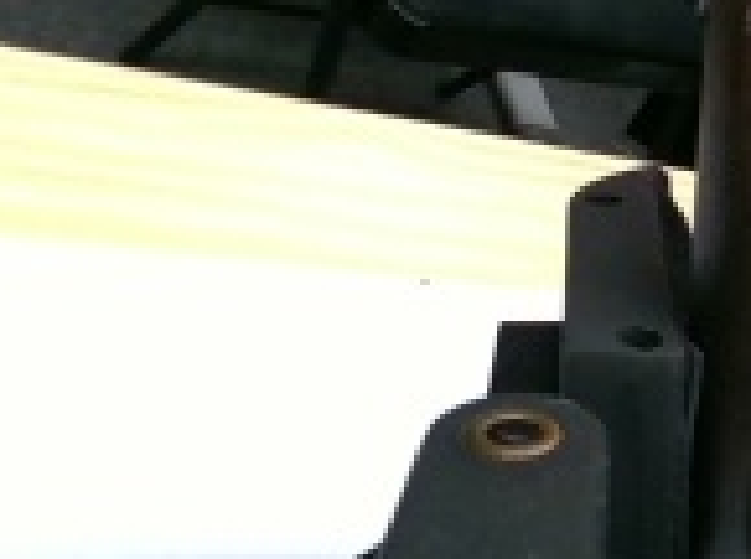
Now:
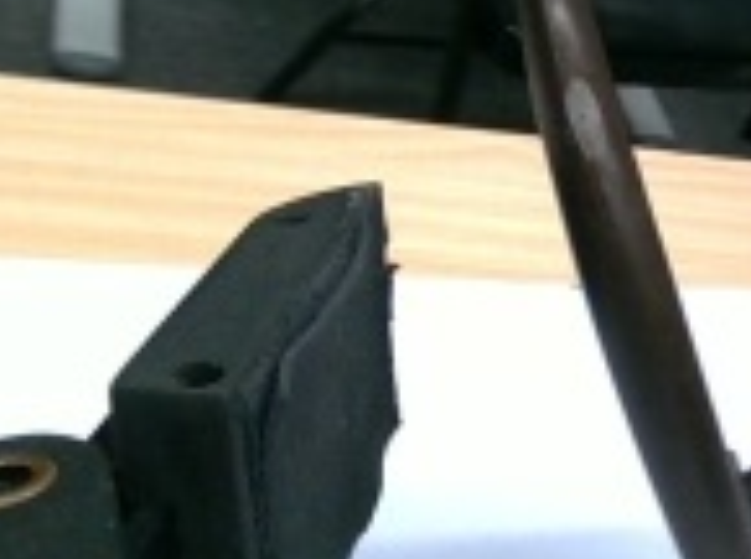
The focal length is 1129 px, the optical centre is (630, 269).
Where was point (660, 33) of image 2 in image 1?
[543, 22]
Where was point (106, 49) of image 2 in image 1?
out of view
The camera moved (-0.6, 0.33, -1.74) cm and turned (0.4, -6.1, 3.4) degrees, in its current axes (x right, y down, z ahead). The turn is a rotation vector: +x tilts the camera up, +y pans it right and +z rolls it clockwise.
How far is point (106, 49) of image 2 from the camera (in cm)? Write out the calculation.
Match in image 1: out of view, so can't triangulate
Estimated depth ≈ 125.2 cm
